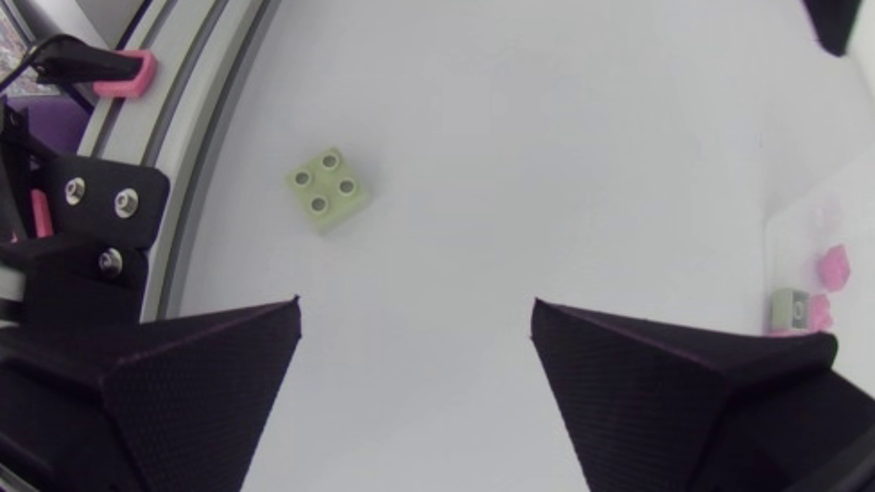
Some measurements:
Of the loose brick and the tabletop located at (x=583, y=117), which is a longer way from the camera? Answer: The tabletop.
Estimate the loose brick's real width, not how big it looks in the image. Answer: Approx. 3 cm.
